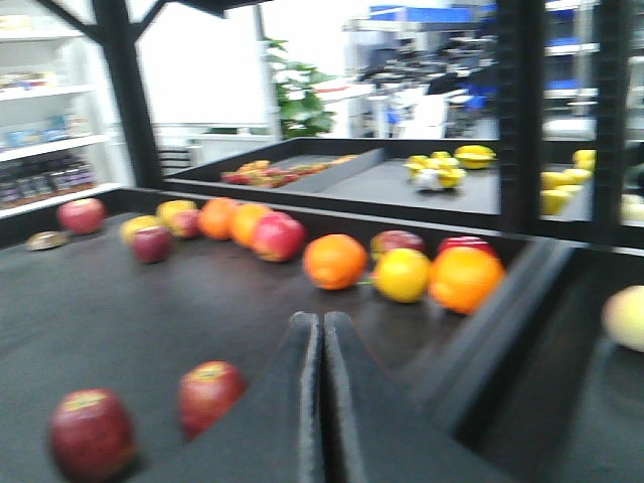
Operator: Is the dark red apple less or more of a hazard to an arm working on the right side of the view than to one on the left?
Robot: less
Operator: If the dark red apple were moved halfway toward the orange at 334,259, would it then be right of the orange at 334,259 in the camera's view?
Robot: no
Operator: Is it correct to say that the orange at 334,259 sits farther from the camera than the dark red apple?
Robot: no
